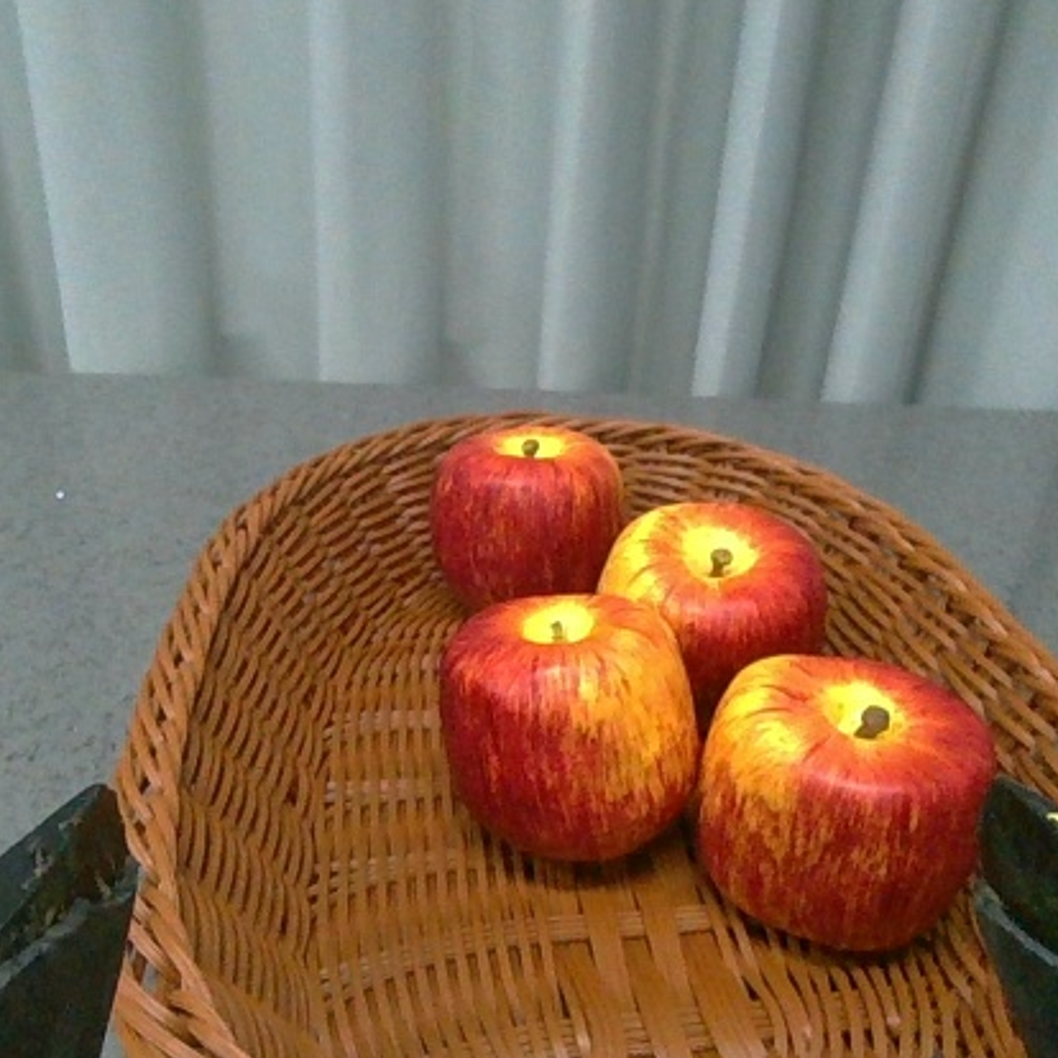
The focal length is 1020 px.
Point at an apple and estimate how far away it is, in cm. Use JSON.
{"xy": [571, 727], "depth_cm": 24.8}
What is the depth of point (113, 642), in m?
0.39
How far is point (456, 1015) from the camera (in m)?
0.24
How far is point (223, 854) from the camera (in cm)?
23.7
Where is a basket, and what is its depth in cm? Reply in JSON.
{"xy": [366, 995], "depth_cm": 24.3}
